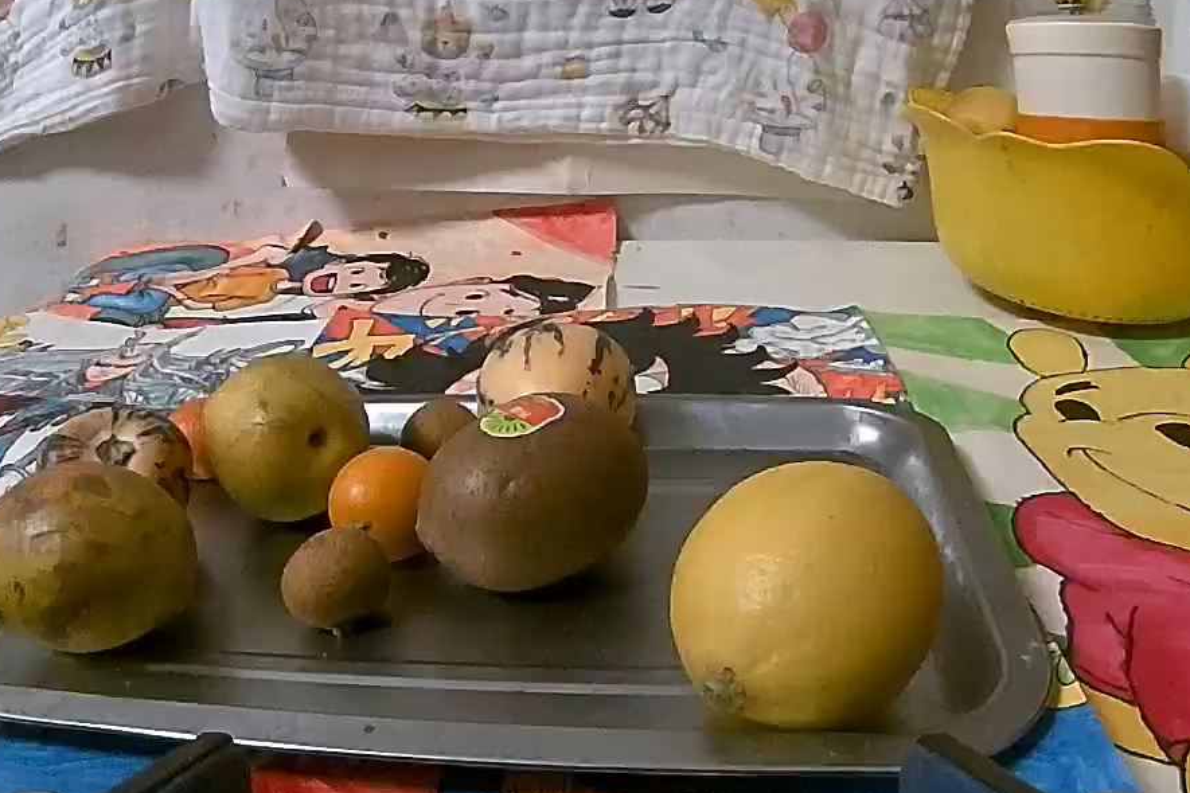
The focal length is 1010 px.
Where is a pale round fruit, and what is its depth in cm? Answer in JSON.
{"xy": [806, 596], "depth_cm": 18.6}
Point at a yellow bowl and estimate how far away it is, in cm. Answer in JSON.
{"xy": [1112, 231], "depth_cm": 40.3}
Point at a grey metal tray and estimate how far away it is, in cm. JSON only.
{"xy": [566, 675], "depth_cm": 24.3}
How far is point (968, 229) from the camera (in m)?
0.468
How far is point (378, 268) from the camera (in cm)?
59.8
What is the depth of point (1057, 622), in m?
0.246
